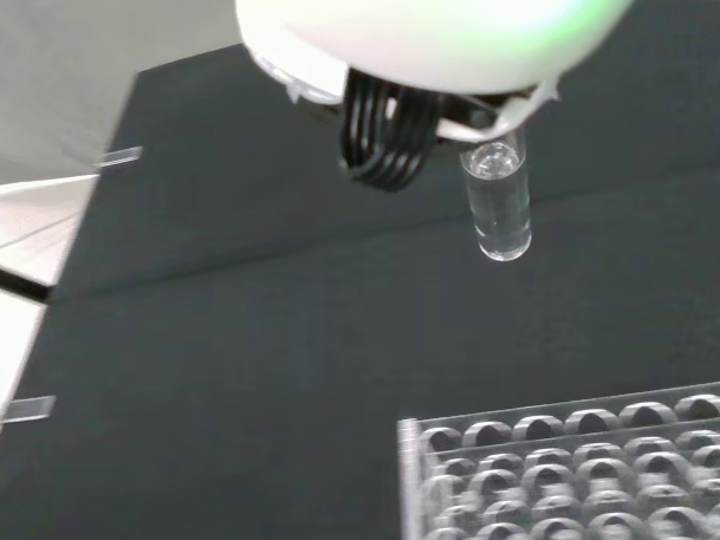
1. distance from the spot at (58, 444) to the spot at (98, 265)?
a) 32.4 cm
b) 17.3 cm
b
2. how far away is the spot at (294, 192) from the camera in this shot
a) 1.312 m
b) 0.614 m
b
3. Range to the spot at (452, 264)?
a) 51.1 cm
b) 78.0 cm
a
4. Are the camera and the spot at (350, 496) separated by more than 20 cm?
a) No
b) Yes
b
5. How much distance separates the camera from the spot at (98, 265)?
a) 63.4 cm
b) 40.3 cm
a
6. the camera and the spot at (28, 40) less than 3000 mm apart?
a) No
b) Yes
b
